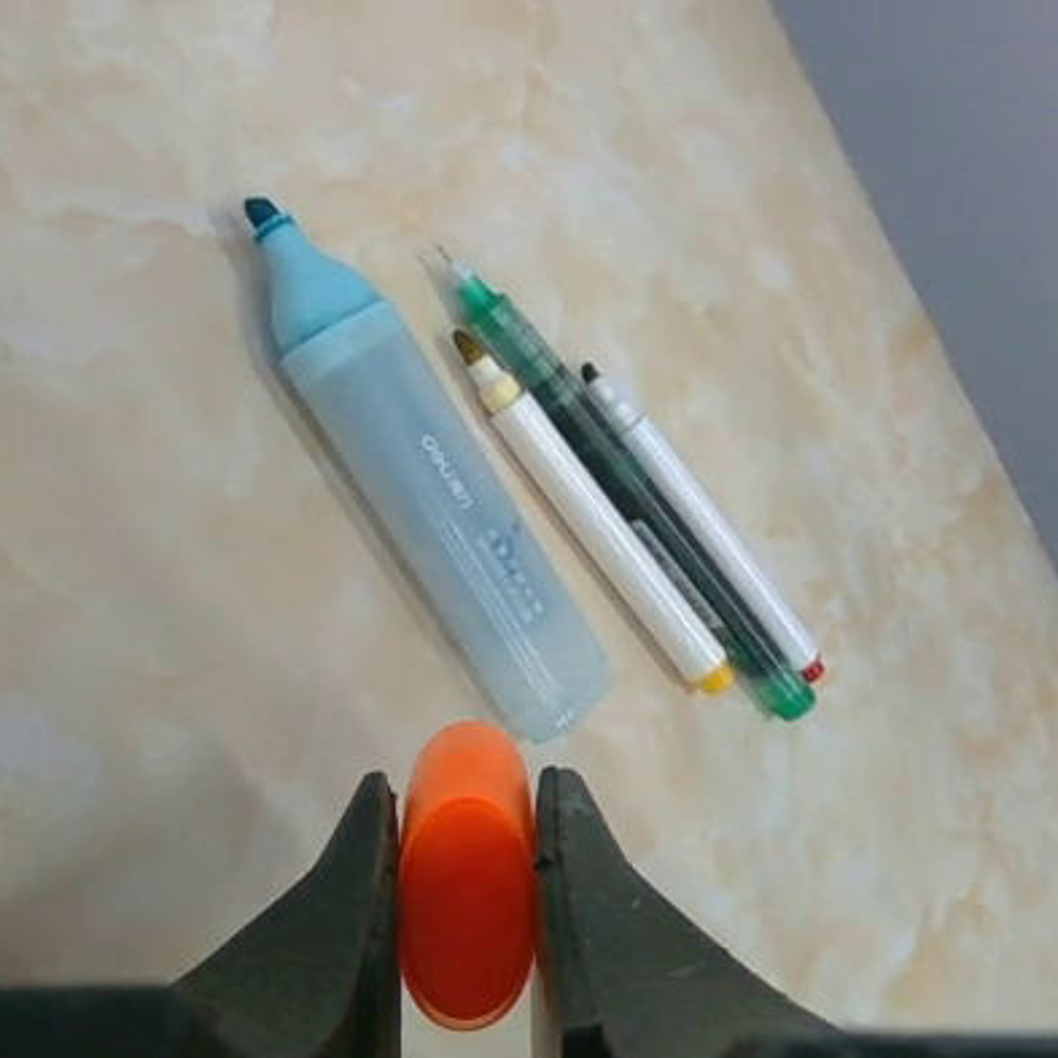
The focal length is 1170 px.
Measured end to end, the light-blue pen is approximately 10.3 centimetres.
